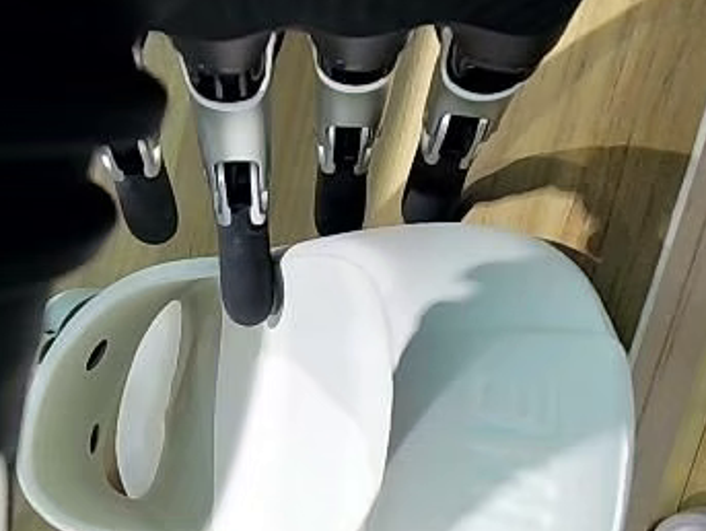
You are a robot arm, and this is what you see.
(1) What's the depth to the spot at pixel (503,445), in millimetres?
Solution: 97 millimetres
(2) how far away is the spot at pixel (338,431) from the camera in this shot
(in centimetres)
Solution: 10.7 centimetres
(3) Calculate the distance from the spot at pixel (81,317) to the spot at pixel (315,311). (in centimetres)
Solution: 8.1 centimetres
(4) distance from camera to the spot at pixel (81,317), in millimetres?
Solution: 166 millimetres
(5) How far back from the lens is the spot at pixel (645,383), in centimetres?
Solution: 11.8 centimetres
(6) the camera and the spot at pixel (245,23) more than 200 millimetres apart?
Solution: no
